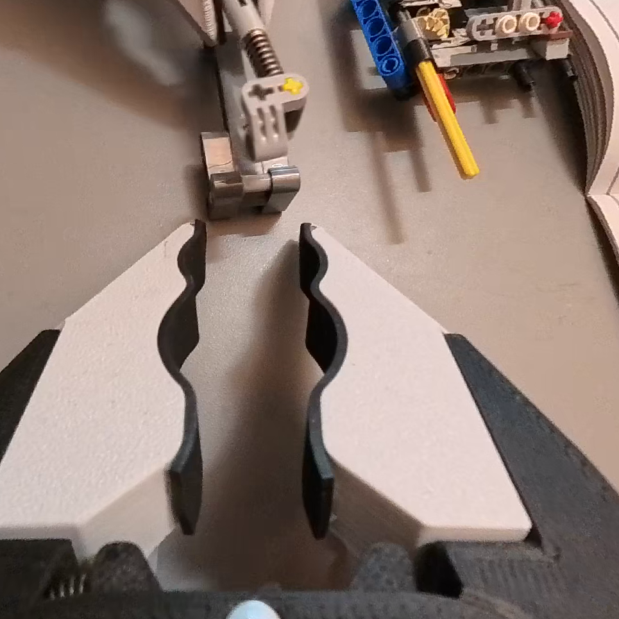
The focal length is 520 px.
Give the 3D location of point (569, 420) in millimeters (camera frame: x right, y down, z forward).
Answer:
(76, 32, 170)

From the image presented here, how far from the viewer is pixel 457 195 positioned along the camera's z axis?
17.8 centimetres

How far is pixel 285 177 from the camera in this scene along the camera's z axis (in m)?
0.137

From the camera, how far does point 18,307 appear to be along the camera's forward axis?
0.440 feet

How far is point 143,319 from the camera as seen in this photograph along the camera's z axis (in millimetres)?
93

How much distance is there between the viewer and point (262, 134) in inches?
4.45

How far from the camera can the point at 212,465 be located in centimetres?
14.0

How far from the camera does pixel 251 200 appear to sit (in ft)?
0.471

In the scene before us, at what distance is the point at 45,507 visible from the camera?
0.063 meters

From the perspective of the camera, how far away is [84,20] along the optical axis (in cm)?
15.6

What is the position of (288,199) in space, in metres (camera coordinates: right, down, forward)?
(-0.008, -0.033, 0.145)
